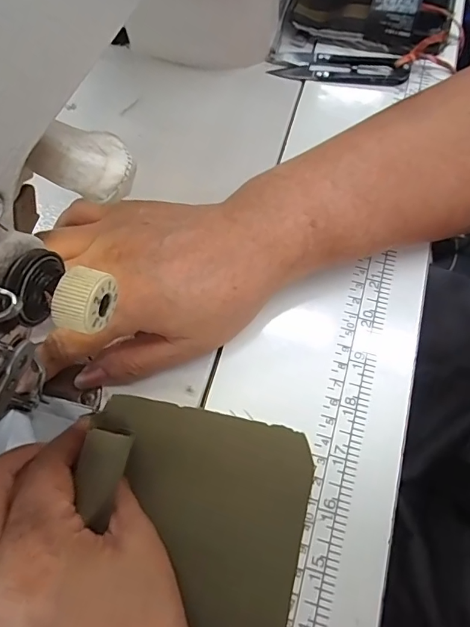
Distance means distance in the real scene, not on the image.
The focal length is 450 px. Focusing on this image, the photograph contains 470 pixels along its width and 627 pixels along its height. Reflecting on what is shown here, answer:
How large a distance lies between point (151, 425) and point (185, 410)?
1.9 centimetres

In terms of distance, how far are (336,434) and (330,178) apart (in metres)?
0.13

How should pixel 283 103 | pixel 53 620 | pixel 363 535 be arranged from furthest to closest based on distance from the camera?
pixel 283 103, pixel 363 535, pixel 53 620

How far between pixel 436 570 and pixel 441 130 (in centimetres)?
33.3

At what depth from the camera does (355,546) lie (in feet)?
0.74

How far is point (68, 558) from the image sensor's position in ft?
0.58

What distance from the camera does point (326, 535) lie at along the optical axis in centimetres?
23.0

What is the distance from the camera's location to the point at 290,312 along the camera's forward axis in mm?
264

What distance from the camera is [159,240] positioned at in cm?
23.2

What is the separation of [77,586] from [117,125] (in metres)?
0.27

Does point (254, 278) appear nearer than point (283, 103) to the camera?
Yes

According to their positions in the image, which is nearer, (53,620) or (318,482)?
(53,620)

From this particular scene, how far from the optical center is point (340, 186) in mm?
228

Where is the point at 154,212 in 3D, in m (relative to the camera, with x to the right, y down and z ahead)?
(-0.043, -0.056, 0.246)

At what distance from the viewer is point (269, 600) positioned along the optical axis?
226 mm

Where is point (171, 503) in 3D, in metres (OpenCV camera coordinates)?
(-0.030, 0.092, 0.241)

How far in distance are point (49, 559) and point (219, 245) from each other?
5.65 inches

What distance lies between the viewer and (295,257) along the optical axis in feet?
0.76

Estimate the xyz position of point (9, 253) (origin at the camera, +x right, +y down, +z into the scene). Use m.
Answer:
(-0.067, -0.019, 0.138)

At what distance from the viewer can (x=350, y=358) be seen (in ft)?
0.83

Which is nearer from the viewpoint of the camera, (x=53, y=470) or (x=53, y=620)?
(x=53, y=620)

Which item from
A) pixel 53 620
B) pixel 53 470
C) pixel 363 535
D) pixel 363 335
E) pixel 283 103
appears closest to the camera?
pixel 53 620

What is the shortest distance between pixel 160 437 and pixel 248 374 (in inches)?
2.20
